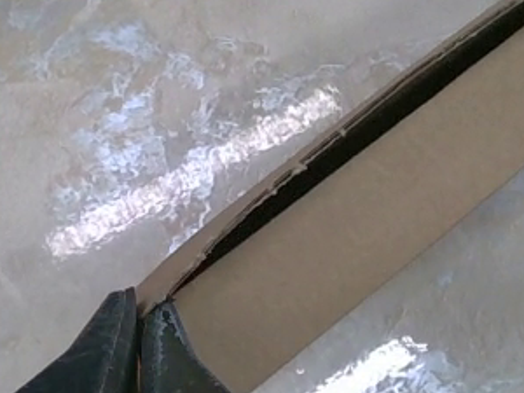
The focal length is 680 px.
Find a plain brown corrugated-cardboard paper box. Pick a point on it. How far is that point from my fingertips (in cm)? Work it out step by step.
Where the fingertips would meet: at (142, 315), depth: about 14.8 cm
Plain brown corrugated-cardboard paper box: at (350, 210), depth: about 17.0 cm
Ahead = object depth - fingertip depth = 17.0 - 14.8 = 2.2 cm
Right of the fingertips: about 5.1 cm
Down from the fingertips: about -2.3 cm
Total distance = sqrt(ahead^2 + right^2 + down^2) = sqrt(2.2^2 + 5.1^2 + (-2.3)^2) = 6.0 cm
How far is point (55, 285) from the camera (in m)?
0.290
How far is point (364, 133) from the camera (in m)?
0.177
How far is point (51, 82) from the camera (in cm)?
30.7
